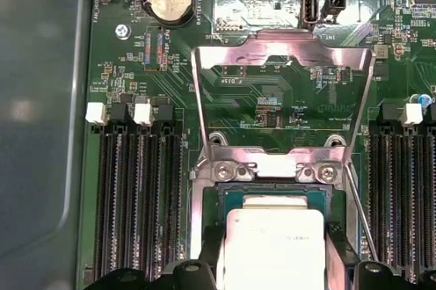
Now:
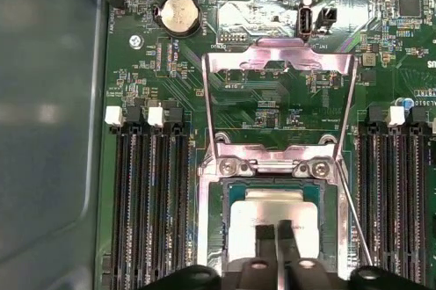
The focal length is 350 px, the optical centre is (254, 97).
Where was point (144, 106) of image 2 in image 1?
[131, 103]
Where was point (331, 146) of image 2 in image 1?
[340, 148]
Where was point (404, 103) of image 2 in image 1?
[421, 100]
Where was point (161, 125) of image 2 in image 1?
[149, 123]
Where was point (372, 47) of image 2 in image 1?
[384, 37]
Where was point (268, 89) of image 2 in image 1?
[269, 84]
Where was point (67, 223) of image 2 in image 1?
[42, 234]
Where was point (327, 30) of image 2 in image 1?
[334, 19]
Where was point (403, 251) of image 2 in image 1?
[419, 265]
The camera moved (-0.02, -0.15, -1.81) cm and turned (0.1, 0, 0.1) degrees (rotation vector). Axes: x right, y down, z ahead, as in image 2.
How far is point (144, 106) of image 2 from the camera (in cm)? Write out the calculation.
Match in image 1: (131, 103)
Lens distortion: small
With the camera's turn undone = (131, 103) rotated by (-0.1, 0, -0.1) degrees = (131, 104)
Shift in x = 131 - 144 = -13 px
Pixels from centre = 131 - 254 = -123 px
Depth = (focal length · move right - pixels from centre · move ahead) / shift = (350 · (-0.02) - (-123) · (-1.81)) / (-13) = (-7 - 222.63) / (-13) = -229.63 / (-13) = 17.7 cm
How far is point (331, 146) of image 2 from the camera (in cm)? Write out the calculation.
Match in image 1: (340, 148)
Lens distortion: small
With the camera's turn undone = (340, 148) rotated by (-0.1, 0, -0.1) degrees = (340, 148)
Shift in x = 340 - 331 = 9 px, too small to triangulate
Estimated depth ≈ 17.8 cm
